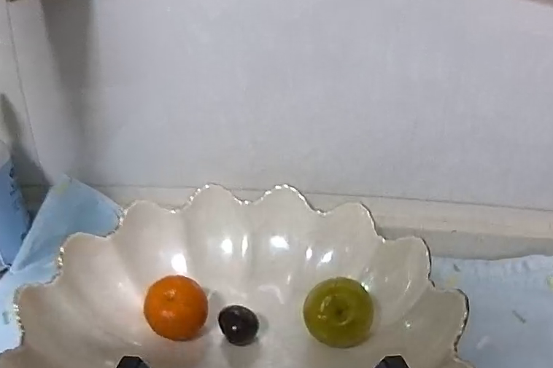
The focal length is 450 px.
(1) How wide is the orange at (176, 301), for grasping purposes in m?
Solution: 0.045 m.
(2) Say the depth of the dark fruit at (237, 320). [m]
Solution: 0.304 m.
